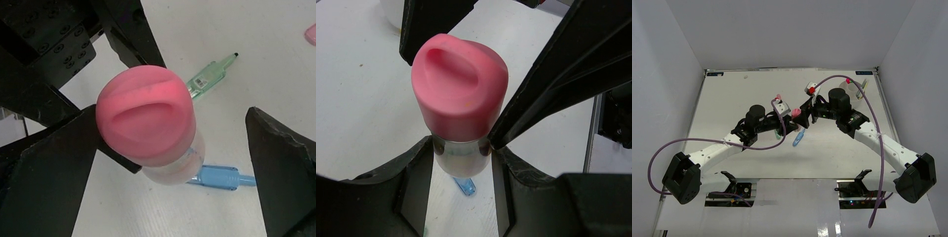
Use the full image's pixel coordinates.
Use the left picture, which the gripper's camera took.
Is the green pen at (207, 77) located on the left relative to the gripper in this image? no
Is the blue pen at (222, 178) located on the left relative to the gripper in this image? no
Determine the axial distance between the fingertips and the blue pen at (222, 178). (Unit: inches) 1.9in forward.
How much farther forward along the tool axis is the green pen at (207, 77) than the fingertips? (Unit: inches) Approx. 6.8in.
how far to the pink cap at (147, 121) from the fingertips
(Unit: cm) 3.2cm from the fingertips.
